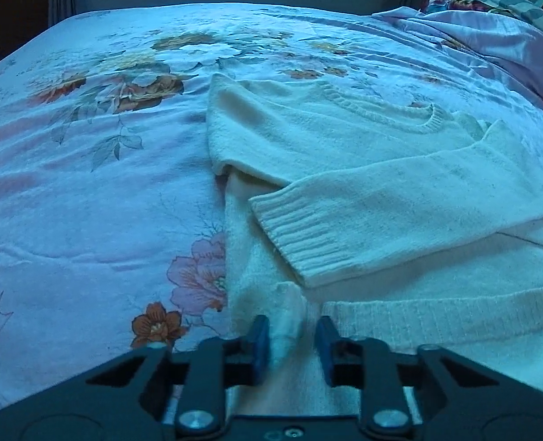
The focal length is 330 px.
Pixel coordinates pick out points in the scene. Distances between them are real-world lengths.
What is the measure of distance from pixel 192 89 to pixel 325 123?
0.550 ft

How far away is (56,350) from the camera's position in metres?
0.139

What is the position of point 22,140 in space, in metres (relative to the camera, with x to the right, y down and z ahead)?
(-0.278, -0.094, 0.282)

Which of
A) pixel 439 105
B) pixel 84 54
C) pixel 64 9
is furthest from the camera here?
pixel 64 9

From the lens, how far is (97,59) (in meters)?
0.466

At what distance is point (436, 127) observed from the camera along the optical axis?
14.12 inches

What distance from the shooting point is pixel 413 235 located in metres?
0.205

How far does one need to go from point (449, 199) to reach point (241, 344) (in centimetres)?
21.2

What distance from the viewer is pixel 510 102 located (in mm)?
531

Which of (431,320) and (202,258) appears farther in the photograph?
(202,258)

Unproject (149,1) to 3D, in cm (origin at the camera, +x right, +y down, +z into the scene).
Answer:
(-66.8, -117.8, 139.0)

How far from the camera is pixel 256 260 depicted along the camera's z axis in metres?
0.185

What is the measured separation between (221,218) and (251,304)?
0.075 metres

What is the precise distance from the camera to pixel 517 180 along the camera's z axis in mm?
283

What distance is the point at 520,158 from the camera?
0.313 metres

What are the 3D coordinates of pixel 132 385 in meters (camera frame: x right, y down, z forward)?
(-0.034, 0.039, 0.067)

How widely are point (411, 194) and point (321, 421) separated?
20.8 centimetres

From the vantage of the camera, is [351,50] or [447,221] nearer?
[447,221]

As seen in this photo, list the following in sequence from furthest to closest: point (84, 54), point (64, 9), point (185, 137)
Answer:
point (64, 9), point (84, 54), point (185, 137)

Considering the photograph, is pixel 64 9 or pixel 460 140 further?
pixel 64 9

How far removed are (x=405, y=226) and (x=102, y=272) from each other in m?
0.198

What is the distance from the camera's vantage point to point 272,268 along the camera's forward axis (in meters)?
0.182

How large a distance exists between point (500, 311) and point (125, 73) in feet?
1.619
